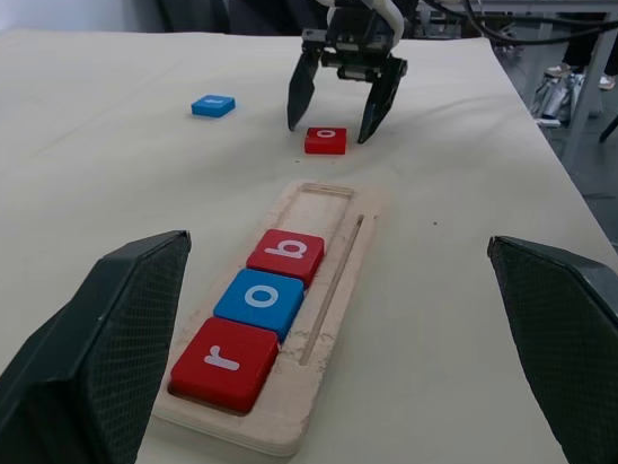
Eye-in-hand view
depth of point (x=131, y=316) ... 69mm
depth of point (x=537, y=340) ... 82mm
depth of point (x=206, y=440) ... 136mm
depth of point (x=563, y=382) ... 74mm
depth of point (x=239, y=315) ... 165mm
depth of point (x=371, y=222) ... 230mm
camera depth of point (x=342, y=301) ... 179mm
3D dist point (x=131, y=316) to point (x=371, y=222) ... 173mm
